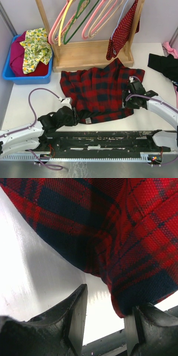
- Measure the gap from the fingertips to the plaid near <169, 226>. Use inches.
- 3.3 inches from the fingertips.
